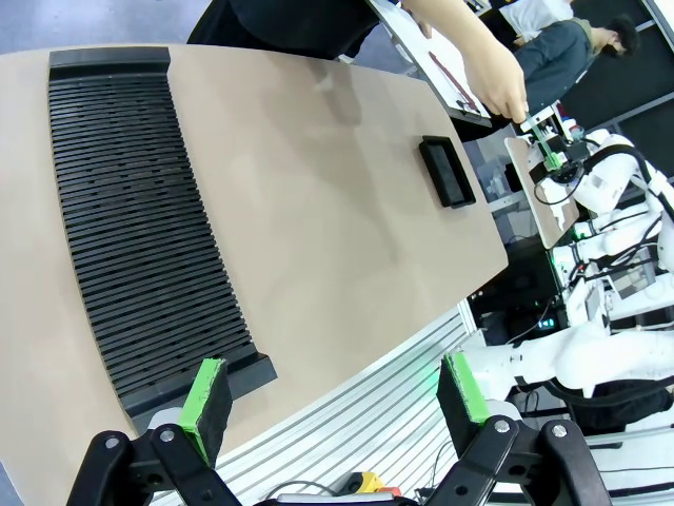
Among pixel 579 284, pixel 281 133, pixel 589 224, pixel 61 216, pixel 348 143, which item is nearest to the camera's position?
pixel 61 216

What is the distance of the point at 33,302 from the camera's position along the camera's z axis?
0.31 m

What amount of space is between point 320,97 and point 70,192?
501 millimetres

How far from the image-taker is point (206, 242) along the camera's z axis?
45.3 cm

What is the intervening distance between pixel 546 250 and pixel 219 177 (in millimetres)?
1757

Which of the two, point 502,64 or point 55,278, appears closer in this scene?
point 55,278

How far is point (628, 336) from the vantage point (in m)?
0.68

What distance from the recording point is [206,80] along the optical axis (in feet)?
1.77

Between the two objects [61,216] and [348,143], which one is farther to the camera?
[348,143]

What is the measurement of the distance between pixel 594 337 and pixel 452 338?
1.283 ft

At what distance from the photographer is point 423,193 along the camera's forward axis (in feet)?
2.74

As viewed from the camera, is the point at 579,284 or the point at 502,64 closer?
the point at 502,64

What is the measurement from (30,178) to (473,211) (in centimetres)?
96.1

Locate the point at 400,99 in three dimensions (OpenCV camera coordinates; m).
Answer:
(0.161, -0.400, 0.896)

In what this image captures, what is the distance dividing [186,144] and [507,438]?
0.52m

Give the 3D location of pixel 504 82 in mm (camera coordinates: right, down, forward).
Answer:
(243, -254, 476)

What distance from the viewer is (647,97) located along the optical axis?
2.80 meters

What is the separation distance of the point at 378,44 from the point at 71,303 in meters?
2.69

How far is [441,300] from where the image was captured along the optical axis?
768mm

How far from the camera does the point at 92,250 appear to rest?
358 mm

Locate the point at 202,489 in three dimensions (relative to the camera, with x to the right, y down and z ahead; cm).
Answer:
(-3.2, 5.6, 7.7)

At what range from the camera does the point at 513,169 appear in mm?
2095

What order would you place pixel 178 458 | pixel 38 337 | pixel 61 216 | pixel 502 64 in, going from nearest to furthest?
pixel 178 458, pixel 38 337, pixel 61 216, pixel 502 64
